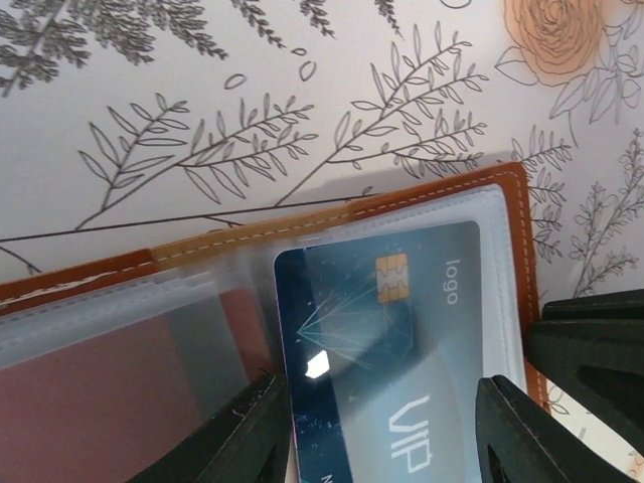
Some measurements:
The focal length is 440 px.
Hooking the card holder at <122, 321> and towing it rightward across the picture would take it which way, away from the centre or toward the centre?
Answer:
toward the centre
Suppose two grippers wait at opposite side edges of the image. Which one, right or left, has the shorter reach to the card holder at <122, 321>?
Answer:
left
